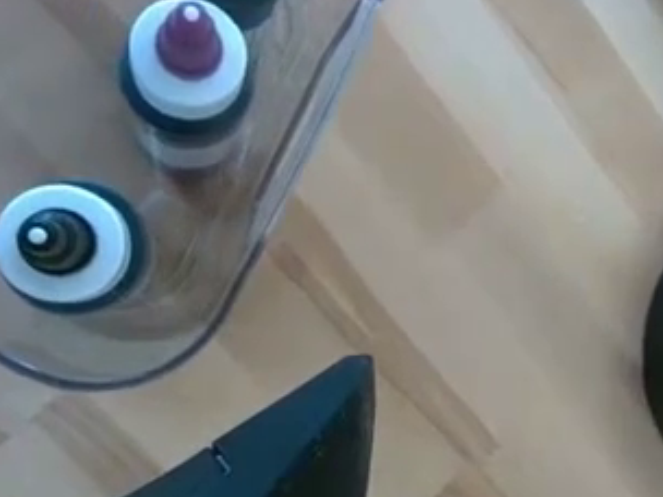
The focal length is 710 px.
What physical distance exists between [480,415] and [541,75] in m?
0.153

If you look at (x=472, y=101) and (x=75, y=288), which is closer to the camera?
(x=75, y=288)

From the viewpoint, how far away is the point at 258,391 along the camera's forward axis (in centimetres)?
28.0

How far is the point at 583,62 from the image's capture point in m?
0.313

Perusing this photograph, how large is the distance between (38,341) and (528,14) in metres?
0.236

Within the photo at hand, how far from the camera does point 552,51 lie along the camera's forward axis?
0.311 meters

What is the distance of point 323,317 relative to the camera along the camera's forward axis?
286 millimetres

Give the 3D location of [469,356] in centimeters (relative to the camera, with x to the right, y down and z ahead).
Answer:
(5.9, 4.6, 29.7)

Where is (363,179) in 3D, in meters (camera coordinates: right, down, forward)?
(0.014, -0.028, 0.292)

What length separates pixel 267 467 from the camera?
72 millimetres

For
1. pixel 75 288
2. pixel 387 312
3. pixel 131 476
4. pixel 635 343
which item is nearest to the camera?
pixel 75 288

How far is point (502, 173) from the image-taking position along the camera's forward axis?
0.303 m

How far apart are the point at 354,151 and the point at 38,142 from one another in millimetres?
111

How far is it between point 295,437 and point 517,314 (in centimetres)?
23.9

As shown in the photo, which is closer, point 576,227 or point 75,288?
point 75,288

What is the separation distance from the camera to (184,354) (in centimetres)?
27.6

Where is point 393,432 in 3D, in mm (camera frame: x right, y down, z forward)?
(26, 75, 289)

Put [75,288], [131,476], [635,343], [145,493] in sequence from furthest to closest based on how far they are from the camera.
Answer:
[635,343]
[131,476]
[75,288]
[145,493]

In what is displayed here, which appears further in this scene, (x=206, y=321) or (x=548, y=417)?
(x=548, y=417)

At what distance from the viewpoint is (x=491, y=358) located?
29.8cm

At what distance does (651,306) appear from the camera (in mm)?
314

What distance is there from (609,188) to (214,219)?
17.5 centimetres

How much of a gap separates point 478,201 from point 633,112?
3.63 inches
